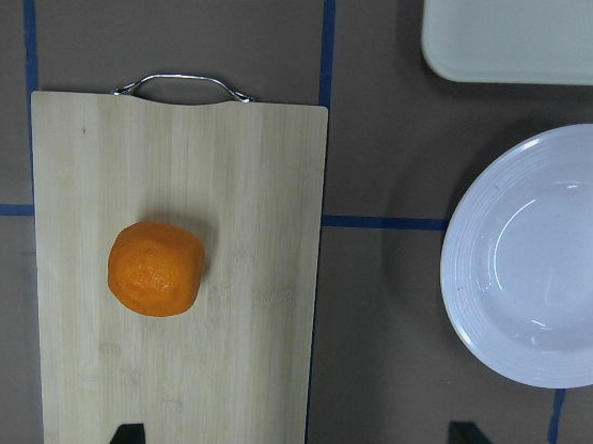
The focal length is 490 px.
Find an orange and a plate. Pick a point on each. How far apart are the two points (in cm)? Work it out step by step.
Orange: at (157, 258), depth ≈ 36.2 cm
Plate: at (518, 242), depth ≈ 42.6 cm
Offset across the image ≈ 29.9 cm
Depth offset = 42.6 − 36.2 = 6.4 cm
Distance = √(offset across the image² + depth offset²) = √(29.9² + 6.4²) = 30.6 cm
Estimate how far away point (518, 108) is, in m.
0.409
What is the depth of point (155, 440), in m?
0.462
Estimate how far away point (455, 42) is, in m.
0.394
